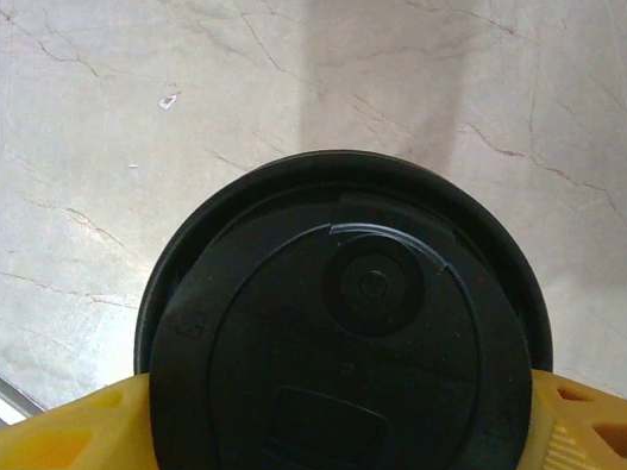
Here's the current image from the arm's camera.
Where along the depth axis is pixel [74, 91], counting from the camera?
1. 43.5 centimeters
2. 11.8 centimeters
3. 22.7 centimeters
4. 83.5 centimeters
3
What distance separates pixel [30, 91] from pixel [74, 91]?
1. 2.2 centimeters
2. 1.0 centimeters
1
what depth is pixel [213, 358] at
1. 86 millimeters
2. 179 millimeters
1
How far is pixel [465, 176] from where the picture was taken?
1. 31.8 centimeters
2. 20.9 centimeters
2
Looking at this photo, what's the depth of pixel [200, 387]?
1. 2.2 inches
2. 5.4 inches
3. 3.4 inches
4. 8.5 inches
3
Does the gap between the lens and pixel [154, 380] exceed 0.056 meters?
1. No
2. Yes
2
